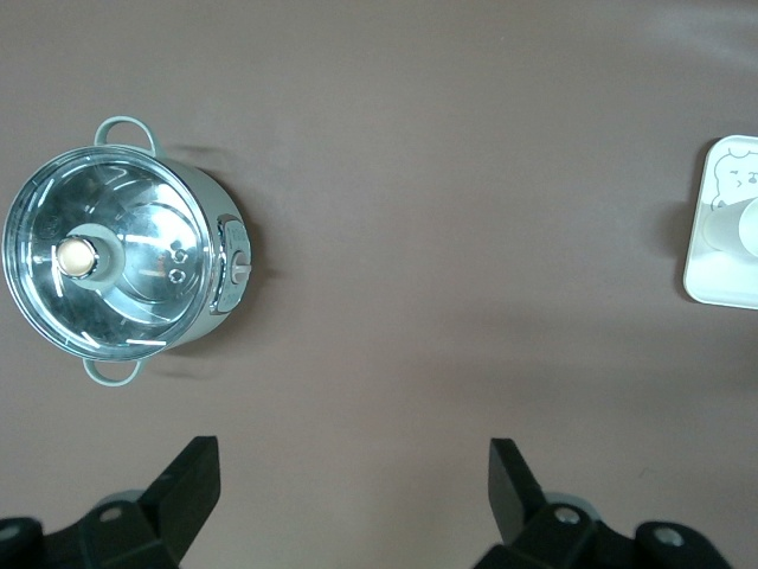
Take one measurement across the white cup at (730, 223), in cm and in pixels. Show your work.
Actual span ≈ 5.8 cm
Edge pixels: (730, 205), (730, 253)
Span in pixels = 253 − 205 = 48 px
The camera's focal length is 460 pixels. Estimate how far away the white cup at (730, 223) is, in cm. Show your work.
Depth = focal length × actual span ÷ span in pixels = 460 × 5.8 ÷ 48 = 55.6 cm
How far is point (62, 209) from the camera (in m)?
0.547
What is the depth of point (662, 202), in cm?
61.1
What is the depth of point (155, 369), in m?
0.663
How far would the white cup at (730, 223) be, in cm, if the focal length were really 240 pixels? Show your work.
Depth = focal length × actual span ÷ span in pixels = 240 × 5.8 ÷ 48 = 29.0 cm
